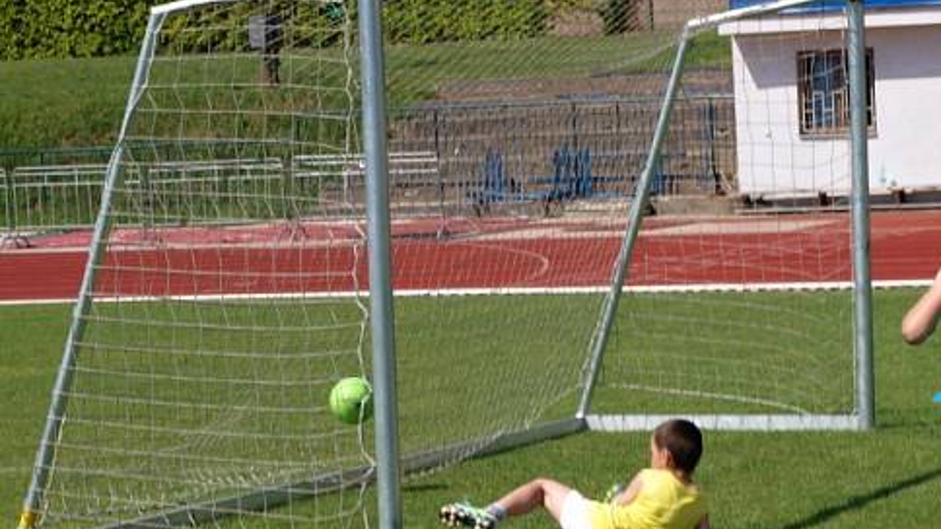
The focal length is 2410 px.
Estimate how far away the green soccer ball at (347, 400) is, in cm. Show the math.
Edges: (350, 376), (350, 424)
True size ≈ 23.3 cm
Apparent size = 424 - 376 = 48 px
Distance from the camera = focal length * true size / apparent size = 2410 * 23.3 / 48 = 1169.9 cm
